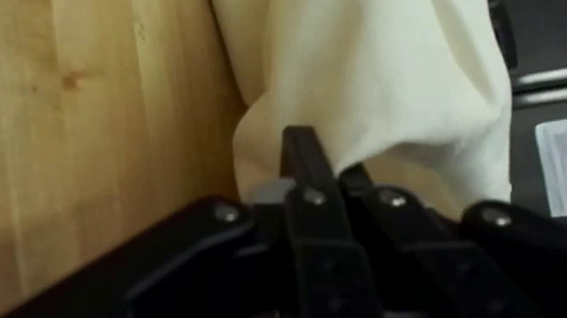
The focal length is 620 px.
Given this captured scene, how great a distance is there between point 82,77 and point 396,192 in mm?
107

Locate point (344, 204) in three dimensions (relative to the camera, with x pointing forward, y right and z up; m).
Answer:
(0.137, 0.013, -0.010)

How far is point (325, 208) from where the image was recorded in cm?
12.6

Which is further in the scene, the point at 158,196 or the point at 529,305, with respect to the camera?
the point at 158,196

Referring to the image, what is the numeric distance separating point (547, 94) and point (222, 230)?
7.217ft

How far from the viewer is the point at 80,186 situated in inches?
7.03

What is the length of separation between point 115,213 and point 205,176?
0.09 meters

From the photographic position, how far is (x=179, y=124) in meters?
0.26

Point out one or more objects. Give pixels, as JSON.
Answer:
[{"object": "cream cloth", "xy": [366, 2]}]

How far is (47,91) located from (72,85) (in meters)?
0.01

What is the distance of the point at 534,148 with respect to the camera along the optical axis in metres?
2.15

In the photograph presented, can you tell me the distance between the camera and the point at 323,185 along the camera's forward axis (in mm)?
136

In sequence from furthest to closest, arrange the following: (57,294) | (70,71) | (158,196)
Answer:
(158,196) > (70,71) > (57,294)

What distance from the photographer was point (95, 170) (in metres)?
0.19

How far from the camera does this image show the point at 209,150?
29.1 cm

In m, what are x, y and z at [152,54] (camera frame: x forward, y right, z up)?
(0.244, -0.053, 0.042)

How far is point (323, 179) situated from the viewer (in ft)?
0.46

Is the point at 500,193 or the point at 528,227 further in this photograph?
the point at 500,193
